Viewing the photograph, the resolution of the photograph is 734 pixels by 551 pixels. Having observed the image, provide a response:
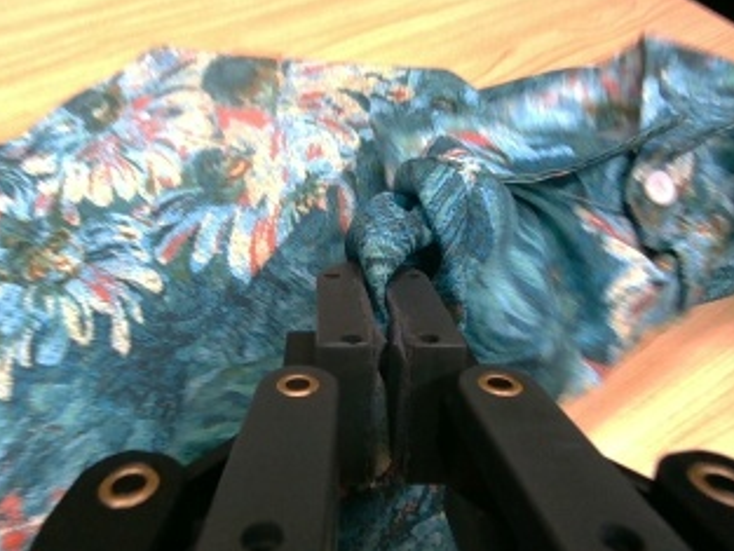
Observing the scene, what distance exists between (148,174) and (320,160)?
3.08 inches

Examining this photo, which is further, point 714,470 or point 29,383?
point 29,383

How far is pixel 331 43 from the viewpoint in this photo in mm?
307

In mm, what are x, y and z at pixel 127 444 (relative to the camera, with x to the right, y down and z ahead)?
(-83, 59, 169)

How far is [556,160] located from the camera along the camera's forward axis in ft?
0.646

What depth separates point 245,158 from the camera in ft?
0.765

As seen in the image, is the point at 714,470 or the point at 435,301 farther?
the point at 435,301

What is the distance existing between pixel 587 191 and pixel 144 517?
0.181 m

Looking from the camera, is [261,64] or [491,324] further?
[261,64]

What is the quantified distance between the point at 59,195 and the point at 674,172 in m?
0.246

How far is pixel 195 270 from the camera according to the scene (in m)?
0.200

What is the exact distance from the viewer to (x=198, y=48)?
289 millimetres

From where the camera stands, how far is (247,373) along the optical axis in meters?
0.185

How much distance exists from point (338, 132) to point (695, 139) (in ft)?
0.480

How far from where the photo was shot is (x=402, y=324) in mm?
88

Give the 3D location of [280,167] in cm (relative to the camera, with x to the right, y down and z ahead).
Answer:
(-4.0, -5.0, 23.2)

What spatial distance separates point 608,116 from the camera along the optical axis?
0.212m

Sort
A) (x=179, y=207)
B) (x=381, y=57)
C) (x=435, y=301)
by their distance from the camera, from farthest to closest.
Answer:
(x=381, y=57)
(x=179, y=207)
(x=435, y=301)

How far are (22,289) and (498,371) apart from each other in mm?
187

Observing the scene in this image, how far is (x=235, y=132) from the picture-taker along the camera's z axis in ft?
0.797

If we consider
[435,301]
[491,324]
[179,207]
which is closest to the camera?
[435,301]

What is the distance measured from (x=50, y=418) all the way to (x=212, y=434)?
57 millimetres

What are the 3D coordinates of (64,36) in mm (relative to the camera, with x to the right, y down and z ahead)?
(-176, -140, 280)
